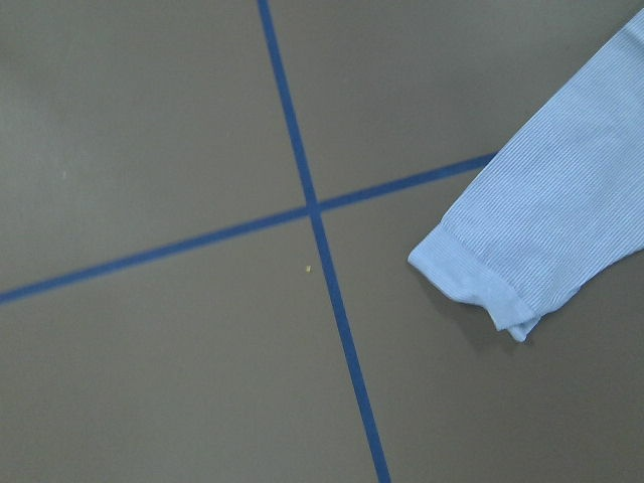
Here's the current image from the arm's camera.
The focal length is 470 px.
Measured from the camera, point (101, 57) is 0.451 m away.
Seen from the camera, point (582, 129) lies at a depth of 0.409 m.
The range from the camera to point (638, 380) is 0.380 m.
